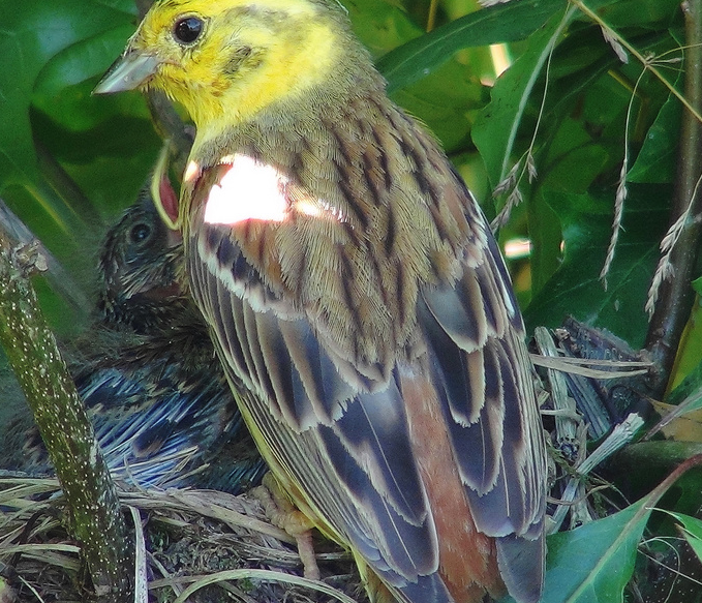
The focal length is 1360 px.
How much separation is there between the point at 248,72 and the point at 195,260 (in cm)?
56

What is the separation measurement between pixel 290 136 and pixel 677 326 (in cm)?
104

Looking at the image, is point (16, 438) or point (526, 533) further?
point (16, 438)

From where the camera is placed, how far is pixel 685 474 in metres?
2.66

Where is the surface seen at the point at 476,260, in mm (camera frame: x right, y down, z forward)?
(280, -92, 3043)

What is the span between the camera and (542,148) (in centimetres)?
334

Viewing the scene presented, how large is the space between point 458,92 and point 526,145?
2.33ft

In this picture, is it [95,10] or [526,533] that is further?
[95,10]

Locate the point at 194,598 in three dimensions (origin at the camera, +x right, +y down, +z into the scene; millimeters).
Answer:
(-323, 614, 2786)

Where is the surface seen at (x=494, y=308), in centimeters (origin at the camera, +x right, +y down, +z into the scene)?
(31, 2, 291)

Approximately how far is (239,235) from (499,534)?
972 mm

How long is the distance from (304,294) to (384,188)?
0.37 metres

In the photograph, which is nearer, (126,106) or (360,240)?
(360,240)

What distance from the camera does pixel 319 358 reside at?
278cm

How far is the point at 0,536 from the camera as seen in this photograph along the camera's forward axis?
2.84 metres

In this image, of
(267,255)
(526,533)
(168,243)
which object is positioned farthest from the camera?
(168,243)

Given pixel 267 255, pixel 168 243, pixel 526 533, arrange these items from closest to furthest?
1. pixel 526 533
2. pixel 267 255
3. pixel 168 243

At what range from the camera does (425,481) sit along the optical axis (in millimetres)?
2578

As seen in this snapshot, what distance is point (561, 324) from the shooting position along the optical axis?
3240mm

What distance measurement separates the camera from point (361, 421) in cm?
268

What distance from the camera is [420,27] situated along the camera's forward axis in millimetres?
4163

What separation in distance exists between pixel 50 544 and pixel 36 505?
0.29ft

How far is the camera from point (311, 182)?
311 cm
